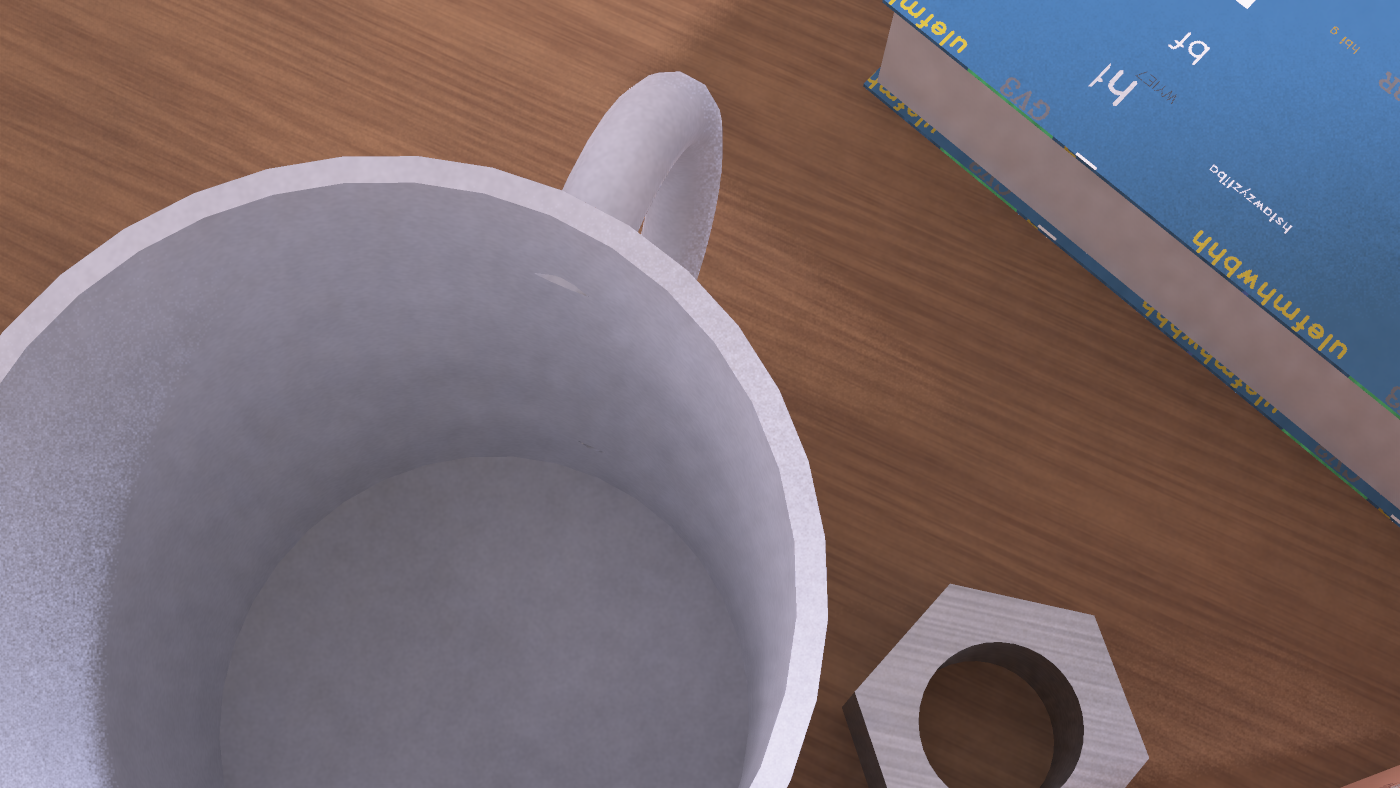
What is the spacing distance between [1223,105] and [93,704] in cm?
19.0

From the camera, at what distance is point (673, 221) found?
235 millimetres

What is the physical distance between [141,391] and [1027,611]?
0.133 m

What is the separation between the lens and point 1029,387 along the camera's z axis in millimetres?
282

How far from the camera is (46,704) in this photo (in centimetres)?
18.6

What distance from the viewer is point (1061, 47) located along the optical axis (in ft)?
0.877

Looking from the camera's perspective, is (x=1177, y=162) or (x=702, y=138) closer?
(x=702, y=138)

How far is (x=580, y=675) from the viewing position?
10.31 inches

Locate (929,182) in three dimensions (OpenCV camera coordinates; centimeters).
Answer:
(4.1, -3.8, 29.3)

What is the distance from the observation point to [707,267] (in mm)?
287

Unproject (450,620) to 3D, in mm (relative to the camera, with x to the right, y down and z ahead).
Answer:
(-40, 36, 264)

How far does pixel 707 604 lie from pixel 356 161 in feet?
0.386

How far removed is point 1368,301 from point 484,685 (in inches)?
5.93

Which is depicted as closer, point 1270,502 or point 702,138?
point 702,138

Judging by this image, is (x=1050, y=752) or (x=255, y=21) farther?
(x=255, y=21)

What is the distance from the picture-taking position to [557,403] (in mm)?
236

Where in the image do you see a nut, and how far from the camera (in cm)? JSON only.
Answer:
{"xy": [1020, 647], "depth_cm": 24.9}

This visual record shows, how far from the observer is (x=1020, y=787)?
0.858ft
